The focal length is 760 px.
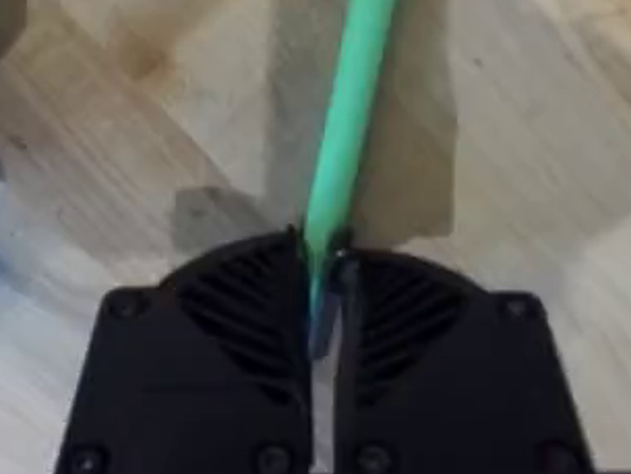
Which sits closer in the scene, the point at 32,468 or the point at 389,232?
the point at 389,232

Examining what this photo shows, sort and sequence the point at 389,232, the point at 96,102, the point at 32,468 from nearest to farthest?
the point at 96,102, the point at 389,232, the point at 32,468

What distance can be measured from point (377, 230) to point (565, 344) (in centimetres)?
7.1

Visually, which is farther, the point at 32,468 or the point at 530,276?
the point at 32,468

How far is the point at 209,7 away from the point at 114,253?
0.07m

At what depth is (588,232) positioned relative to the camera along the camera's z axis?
210mm

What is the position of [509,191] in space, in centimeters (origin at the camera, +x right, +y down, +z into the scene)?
(5.2, -1.2, 20.3)

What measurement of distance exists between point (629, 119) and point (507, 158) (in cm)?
3.2

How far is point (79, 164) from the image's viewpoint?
195 mm

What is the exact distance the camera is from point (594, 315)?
22.4 cm

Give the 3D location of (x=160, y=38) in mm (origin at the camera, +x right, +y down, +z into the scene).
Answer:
(-37, -48, 180)

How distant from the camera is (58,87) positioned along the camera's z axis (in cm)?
18.5

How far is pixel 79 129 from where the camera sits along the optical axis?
0.19 meters

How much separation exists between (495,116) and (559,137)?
0.02 m

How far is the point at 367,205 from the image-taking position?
20.4 cm

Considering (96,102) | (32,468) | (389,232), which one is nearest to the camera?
(96,102)

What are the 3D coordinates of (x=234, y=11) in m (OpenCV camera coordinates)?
(-0.019, -0.054, 0.177)

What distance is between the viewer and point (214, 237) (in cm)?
20.7

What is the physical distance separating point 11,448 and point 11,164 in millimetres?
99

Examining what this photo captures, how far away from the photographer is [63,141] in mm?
192

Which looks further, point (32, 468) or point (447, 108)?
point (32, 468)

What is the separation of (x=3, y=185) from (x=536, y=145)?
0.458 feet

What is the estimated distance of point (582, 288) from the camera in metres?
0.22
